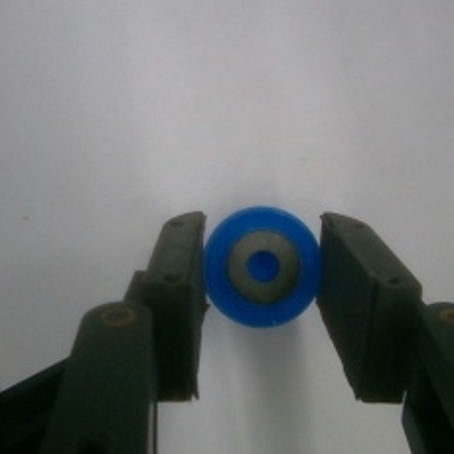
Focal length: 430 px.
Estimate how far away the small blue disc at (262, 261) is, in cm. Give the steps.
Real size ≈ 2.5 cm
Edges: (262, 208), (262, 326)
Size in the image = 326 − 208 = 118 px
Distance from the camera = focal length × real size / size in the image = 430 × 2.5 / 118 = 9.1 cm
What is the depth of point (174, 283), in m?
0.07
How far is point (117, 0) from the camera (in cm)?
14.0
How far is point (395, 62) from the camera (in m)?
0.14
